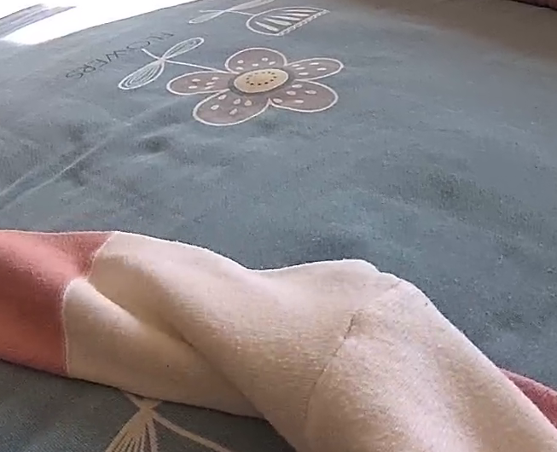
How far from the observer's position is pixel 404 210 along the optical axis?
0.39m

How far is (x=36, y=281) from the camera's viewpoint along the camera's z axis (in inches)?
12.94

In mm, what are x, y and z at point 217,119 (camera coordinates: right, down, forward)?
(-51, -90, 530)

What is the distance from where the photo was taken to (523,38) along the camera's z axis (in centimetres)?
66.3

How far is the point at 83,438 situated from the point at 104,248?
0.11 m

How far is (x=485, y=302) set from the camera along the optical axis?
32.0 cm

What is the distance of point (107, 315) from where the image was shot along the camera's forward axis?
0.30 metres

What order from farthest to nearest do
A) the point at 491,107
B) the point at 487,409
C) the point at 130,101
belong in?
the point at 130,101
the point at 491,107
the point at 487,409

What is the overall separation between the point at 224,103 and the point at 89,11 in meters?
0.51

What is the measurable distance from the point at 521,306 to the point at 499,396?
0.343 feet

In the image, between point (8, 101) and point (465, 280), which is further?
point (8, 101)

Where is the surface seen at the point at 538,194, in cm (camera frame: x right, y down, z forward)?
(17.0, -2.6, 39.6)

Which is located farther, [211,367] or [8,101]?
[8,101]

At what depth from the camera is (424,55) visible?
618 mm

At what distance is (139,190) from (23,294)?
134 millimetres

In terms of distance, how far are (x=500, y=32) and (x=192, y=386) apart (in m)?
0.58

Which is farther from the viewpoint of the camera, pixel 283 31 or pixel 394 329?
pixel 283 31

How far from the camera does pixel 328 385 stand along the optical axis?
22.4cm

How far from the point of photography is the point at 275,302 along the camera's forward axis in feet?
0.89

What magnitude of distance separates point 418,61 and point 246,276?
0.39 m

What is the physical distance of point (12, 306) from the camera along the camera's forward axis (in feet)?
1.09

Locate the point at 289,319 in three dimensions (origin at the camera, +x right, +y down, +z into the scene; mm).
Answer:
(4, 38, 258)

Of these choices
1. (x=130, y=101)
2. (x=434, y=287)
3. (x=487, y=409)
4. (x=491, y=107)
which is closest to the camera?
(x=487, y=409)
